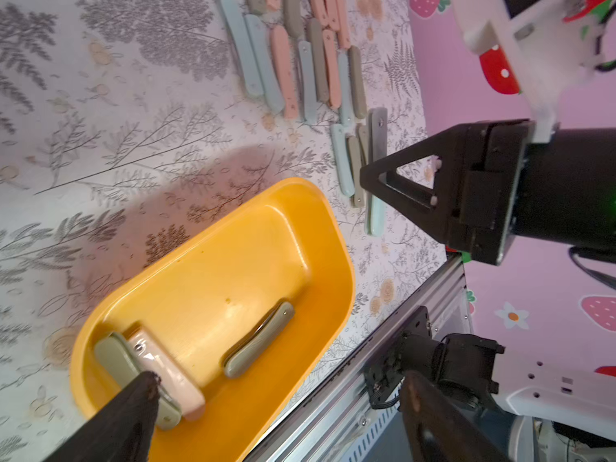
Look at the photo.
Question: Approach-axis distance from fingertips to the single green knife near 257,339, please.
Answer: 15.1 cm.

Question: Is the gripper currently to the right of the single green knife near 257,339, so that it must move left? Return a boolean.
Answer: True

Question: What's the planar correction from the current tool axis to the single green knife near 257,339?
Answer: Left 3.1 cm; down 14.8 cm.

